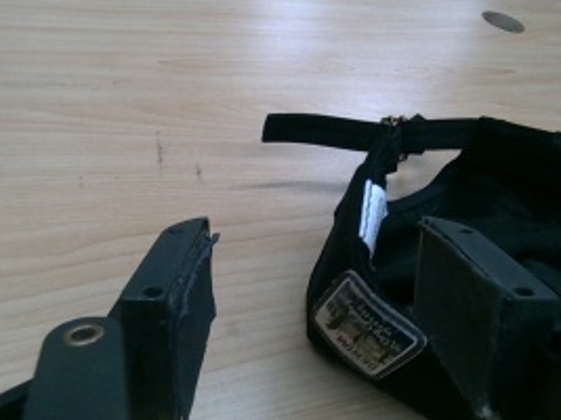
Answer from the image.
1. Depth-wise, how much farther is the cap at (555, 236) than point (146, 370)? Roughly is fine.
Just about 15 cm.
2. Say the depth of the sewn label at (366, 324). Roughly is fine.
I'd say 14 cm.
3. Find the real distance, not the image one, between the sewn label at (366, 324) and the white tag at (372, 213). Roughly is fine.
4 cm
4. Assess if the white tag at (372, 213) is at a larger distance from the camera than point (213, 337). Reply YES or NO.
NO.
5. The cap at (555, 236) is how far from point (217, 404)? Roughly is fine.
roughly 18 cm
